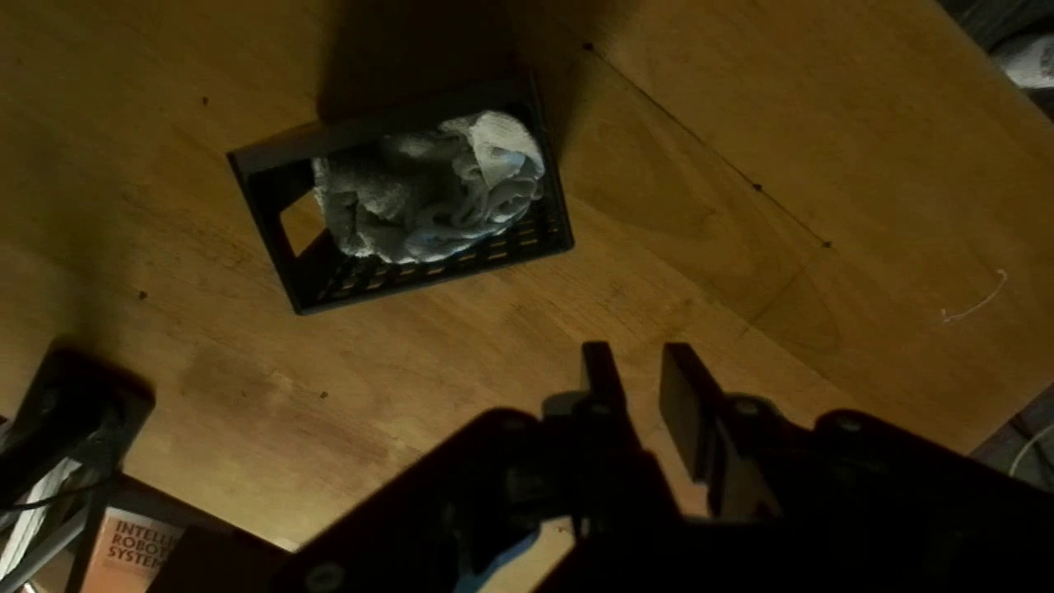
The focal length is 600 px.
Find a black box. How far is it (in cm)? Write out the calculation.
Location: (331, 278)
Opposite edges: (380, 112), (423, 285)
Size in the image = √((423 − 380)² + (285 − 112)²) = 178 px
Actual size ≈ 9.6 cm
Distance = focal length × actual size ÷ size in the image = 600 × 9.6 ÷ 178 = 32.4 cm
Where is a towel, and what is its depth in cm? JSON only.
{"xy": [422, 192], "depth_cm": 34.6}
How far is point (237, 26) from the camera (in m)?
0.351
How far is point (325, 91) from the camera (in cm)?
36.7
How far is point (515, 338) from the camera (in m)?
0.440
